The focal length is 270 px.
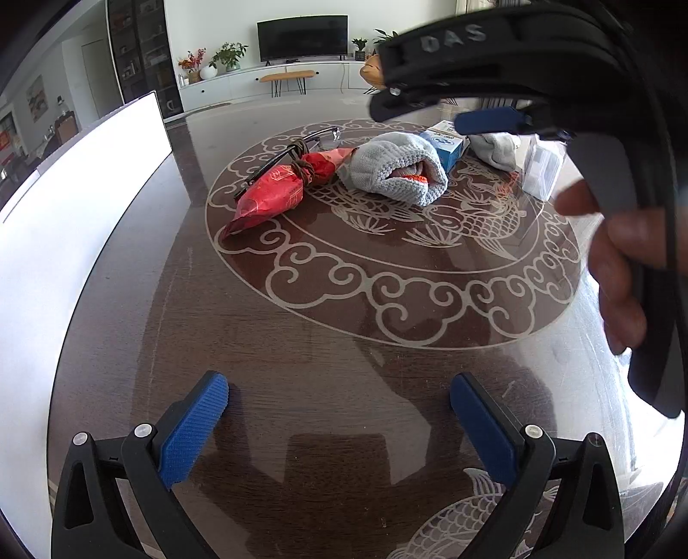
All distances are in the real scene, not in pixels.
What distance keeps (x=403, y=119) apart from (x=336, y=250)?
11.89 inches

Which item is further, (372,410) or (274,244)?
(274,244)

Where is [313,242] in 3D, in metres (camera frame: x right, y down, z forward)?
(-0.015, -0.035, 0.165)

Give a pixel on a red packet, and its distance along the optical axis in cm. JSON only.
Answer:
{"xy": [275, 189], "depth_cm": 15.3}

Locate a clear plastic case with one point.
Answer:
(542, 166)

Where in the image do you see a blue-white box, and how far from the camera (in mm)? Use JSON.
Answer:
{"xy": [447, 144], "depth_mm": 204}

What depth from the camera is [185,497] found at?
8.1 cm

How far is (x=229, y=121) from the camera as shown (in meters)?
0.334

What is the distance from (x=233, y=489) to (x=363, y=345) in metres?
0.093

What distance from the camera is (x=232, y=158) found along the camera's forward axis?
9.61 inches

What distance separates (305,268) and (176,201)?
0.517 feet

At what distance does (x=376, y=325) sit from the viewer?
0.434 feet

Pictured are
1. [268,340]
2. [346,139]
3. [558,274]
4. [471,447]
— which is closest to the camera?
[471,447]

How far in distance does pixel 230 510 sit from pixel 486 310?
0.546ft

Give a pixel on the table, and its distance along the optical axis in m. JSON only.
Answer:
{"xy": [344, 344], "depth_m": 0.126}

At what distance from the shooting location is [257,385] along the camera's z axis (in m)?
0.115

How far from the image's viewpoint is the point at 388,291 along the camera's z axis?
0.144 meters

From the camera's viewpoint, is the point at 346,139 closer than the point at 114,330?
No

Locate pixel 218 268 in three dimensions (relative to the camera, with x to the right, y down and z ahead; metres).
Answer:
(-0.074, -0.019, 0.154)

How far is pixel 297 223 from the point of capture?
17.5 centimetres

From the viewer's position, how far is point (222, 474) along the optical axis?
90 millimetres
